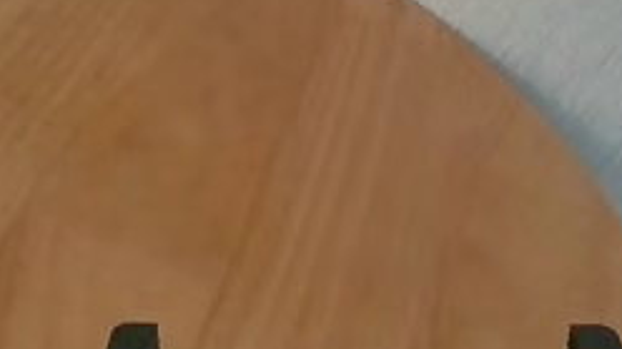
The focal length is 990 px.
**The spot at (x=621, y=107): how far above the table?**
0.6 in.

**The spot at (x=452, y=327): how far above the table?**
0.0 in.

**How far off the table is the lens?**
11.3 in.

